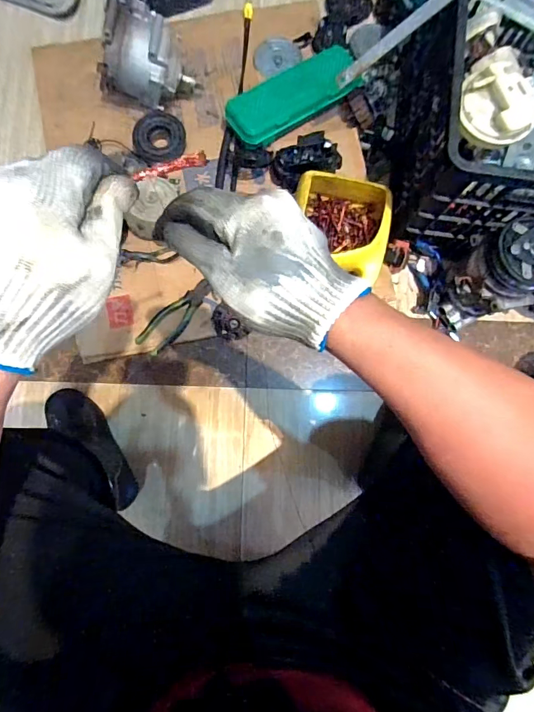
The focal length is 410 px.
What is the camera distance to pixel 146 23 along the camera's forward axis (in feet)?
2.54

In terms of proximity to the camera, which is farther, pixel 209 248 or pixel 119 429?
pixel 119 429

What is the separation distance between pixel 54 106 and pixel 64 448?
751 mm

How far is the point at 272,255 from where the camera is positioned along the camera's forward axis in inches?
9.59

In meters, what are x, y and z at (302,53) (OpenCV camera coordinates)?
(0.076, -0.650, 0.924)

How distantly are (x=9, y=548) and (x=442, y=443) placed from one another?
32.7 centimetres

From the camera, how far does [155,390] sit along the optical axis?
2.593 feet

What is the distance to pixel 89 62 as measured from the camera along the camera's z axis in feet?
2.97

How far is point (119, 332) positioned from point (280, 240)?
0.63 meters

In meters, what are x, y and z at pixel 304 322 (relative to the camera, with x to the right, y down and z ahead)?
(0.023, -0.021, 0.261)

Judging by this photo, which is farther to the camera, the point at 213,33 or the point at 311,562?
the point at 213,33

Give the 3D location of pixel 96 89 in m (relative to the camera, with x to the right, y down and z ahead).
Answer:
(-0.363, -0.563, 0.891)

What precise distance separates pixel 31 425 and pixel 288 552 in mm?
592

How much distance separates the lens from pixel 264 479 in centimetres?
77.6

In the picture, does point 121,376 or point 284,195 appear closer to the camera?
point 284,195

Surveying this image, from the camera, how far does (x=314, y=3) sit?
954 mm

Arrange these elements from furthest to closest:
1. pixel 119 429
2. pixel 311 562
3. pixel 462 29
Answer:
pixel 119 429
pixel 462 29
pixel 311 562

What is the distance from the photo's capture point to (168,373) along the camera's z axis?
79.9 centimetres

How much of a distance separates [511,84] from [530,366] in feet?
1.63

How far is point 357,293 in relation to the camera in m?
0.26

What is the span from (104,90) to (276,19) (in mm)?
409

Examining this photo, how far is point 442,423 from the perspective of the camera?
0.26 m

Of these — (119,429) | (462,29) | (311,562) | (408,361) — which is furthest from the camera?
(119,429)
